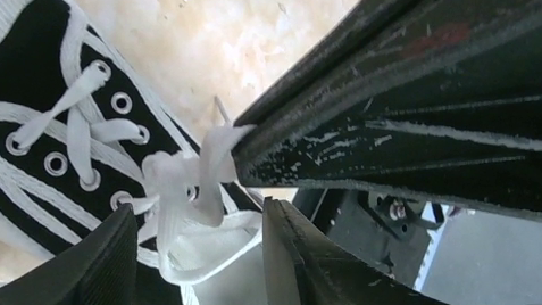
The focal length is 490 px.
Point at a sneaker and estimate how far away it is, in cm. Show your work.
Pixel: (15, 115)
Edges: (3, 242), (136, 74)
Size in the image = √((136 - 3)² + (242 - 74)²) = 214 px
Real size ≈ 8.7 cm
Distance from the camera = focal length · real size / size in the image = 490 · 8.7 / 214 = 19.9 cm
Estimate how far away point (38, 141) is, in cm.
18.5
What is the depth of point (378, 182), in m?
0.121
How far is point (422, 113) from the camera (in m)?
0.104
